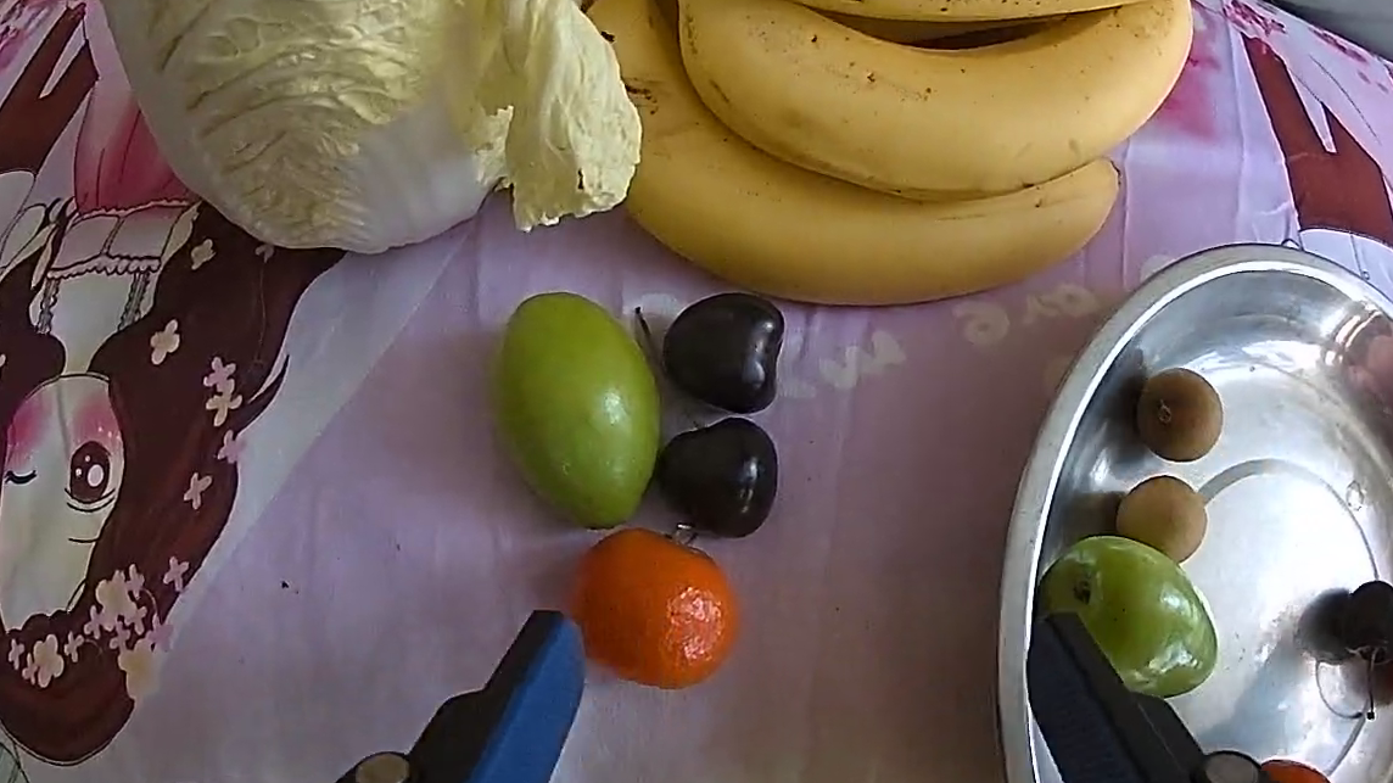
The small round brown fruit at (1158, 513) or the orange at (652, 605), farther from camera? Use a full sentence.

Checking the small round brown fruit at (1158, 513) against the orange at (652, 605), the farther from the camera turns out to be the small round brown fruit.

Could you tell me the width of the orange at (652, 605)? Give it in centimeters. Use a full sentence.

The real width of the orange at (652, 605) is roughly 3.6 cm.

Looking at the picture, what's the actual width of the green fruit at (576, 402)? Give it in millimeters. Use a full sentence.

From the image, the width of the green fruit at (576, 402) is estimated at 37 mm.

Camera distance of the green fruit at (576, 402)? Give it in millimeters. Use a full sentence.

Seen from the camera, the green fruit at (576, 402) lies at a depth of 155 mm.

